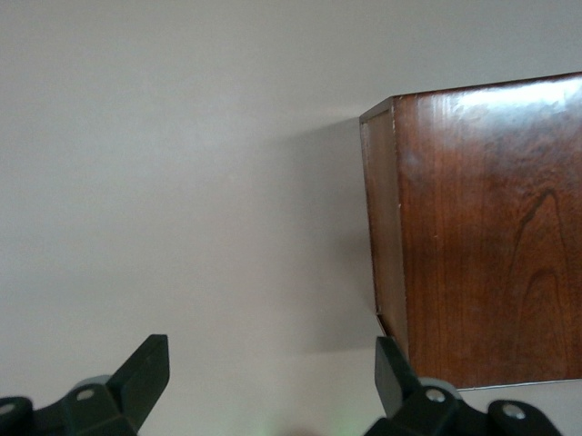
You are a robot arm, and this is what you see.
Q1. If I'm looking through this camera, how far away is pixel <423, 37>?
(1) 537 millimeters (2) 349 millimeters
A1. 1

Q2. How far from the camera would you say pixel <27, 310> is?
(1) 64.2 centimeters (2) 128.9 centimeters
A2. 1

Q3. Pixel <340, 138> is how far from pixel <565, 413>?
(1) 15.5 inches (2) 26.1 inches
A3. 2

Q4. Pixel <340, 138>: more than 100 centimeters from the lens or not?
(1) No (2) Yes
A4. 1

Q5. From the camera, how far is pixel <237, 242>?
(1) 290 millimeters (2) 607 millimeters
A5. 2

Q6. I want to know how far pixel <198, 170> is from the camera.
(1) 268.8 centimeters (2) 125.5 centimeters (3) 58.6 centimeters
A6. 3

